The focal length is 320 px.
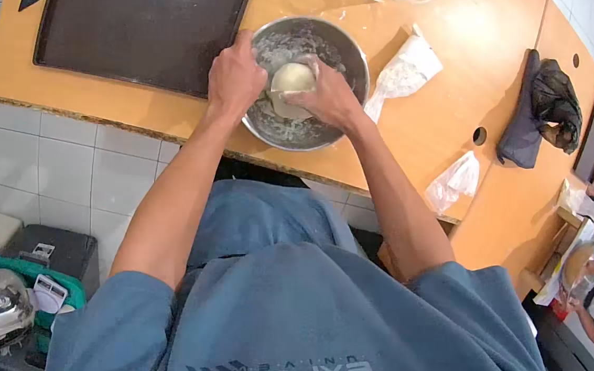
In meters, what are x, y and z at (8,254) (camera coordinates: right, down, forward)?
(-1.208, 0.267, 0.921)

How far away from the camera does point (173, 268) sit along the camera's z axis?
0.297m

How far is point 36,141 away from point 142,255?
51.67 inches

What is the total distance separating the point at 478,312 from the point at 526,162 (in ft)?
2.143

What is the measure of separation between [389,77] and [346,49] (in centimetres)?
10.5

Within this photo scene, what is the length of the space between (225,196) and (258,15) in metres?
0.322

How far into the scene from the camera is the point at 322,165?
64.9 cm

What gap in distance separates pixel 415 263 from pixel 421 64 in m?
0.381

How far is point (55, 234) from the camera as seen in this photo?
4.033 ft

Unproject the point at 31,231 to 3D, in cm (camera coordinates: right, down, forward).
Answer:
(-128.1, 20.2, 115.8)

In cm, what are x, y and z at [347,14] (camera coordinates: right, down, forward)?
(9.5, -31.8, 53.1)

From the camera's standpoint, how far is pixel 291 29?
1.594ft

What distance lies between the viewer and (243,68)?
1.412 feet

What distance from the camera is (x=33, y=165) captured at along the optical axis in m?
1.097

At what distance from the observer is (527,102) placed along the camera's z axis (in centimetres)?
67.2

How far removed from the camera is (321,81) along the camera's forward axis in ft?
1.475

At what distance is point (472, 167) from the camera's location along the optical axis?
2.274 ft
